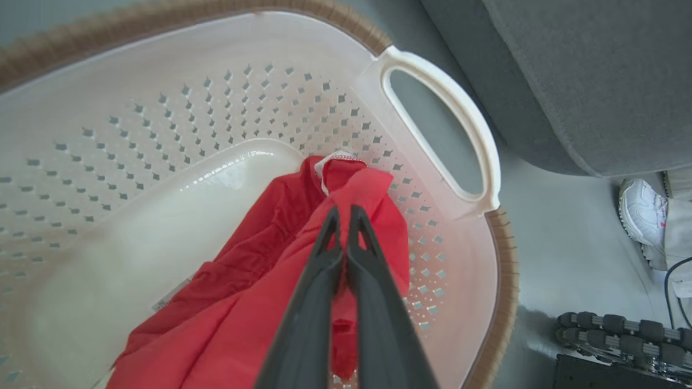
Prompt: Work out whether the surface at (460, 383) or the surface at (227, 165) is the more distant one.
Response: The surface at (227, 165)

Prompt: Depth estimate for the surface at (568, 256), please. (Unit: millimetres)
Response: 469 mm

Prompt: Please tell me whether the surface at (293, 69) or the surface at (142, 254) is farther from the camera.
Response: The surface at (142, 254)

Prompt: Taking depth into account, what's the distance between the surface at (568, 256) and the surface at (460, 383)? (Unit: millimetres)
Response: 465 mm

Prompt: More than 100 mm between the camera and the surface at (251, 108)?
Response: Yep

